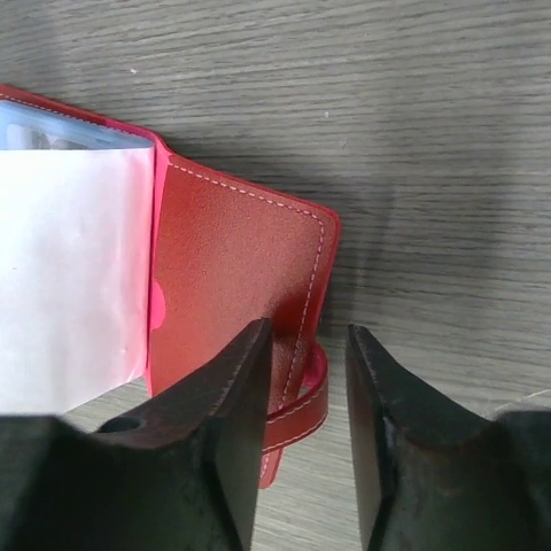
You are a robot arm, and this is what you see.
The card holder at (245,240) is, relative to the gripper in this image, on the left.
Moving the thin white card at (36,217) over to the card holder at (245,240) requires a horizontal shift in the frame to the right.
